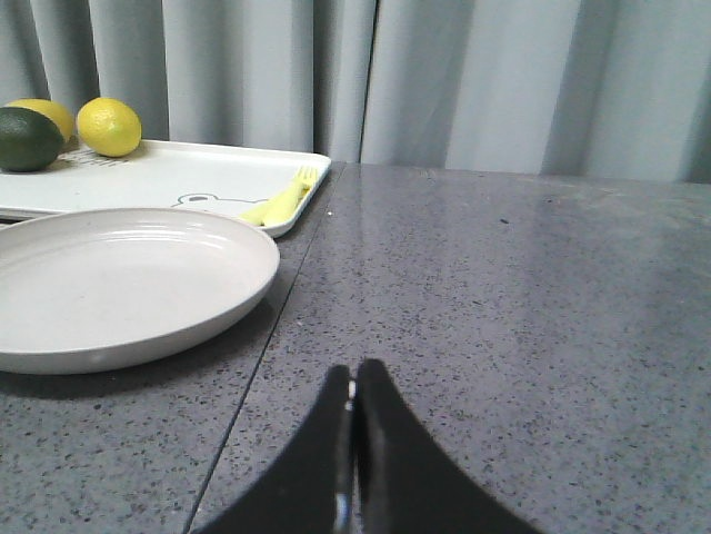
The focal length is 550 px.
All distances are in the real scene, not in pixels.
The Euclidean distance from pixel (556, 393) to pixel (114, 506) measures 0.203 m.
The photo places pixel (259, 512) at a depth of 0.065 m.
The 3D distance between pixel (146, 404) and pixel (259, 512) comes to 0.209 m.
